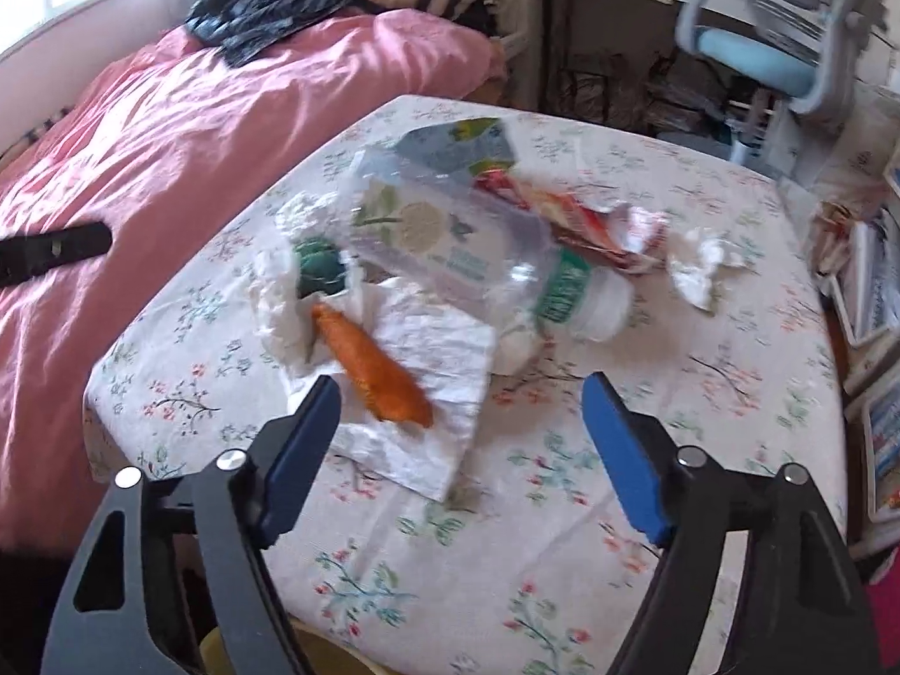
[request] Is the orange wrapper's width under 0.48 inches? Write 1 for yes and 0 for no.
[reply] 0
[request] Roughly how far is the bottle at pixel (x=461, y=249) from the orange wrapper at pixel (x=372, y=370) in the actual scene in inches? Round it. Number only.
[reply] 3
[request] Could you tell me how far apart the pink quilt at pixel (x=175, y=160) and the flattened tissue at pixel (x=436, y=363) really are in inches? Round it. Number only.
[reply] 14
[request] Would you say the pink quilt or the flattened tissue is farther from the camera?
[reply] pink quilt
